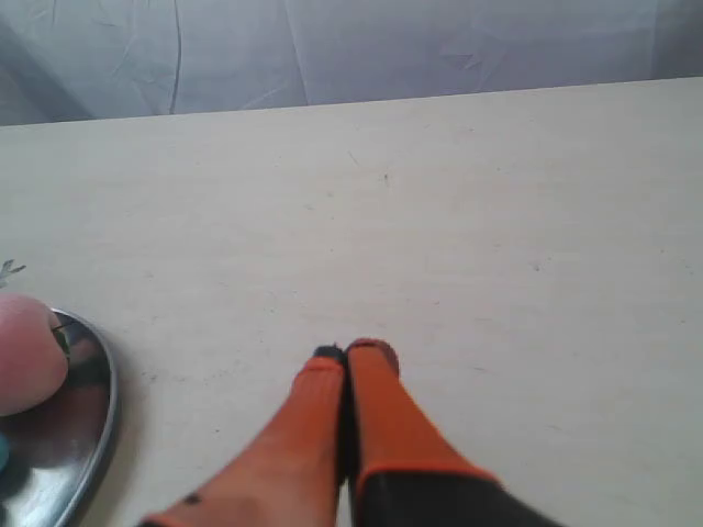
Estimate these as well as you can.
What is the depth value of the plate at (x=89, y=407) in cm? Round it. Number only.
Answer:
37
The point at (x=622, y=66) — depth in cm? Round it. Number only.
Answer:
72
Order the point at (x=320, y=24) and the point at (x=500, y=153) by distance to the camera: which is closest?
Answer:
point at (x=500, y=153)
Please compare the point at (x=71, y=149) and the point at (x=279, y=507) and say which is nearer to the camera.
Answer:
point at (x=279, y=507)
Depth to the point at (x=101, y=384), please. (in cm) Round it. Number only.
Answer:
37
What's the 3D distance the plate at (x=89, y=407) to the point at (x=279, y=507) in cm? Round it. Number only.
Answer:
36
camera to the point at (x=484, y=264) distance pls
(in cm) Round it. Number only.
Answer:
43
